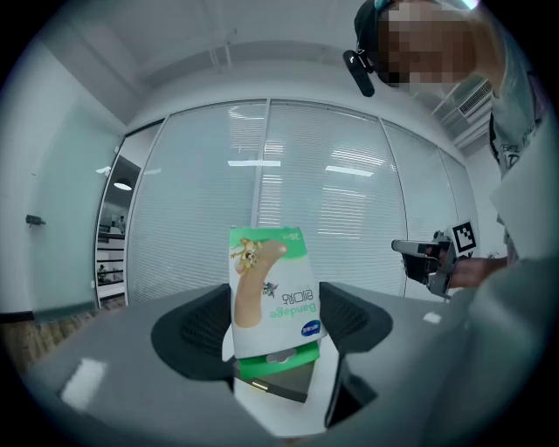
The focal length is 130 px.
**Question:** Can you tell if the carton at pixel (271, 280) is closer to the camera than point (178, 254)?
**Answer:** yes

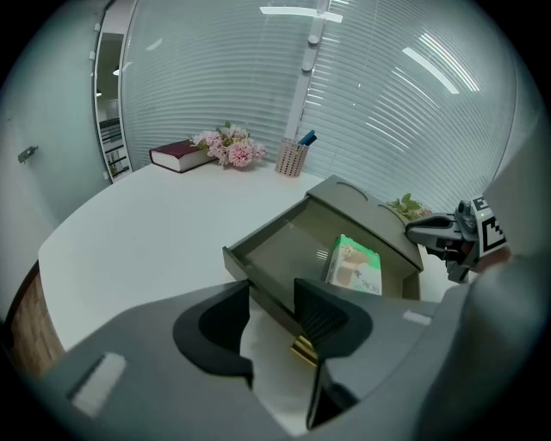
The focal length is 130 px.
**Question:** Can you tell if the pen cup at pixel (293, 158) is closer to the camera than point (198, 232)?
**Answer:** no

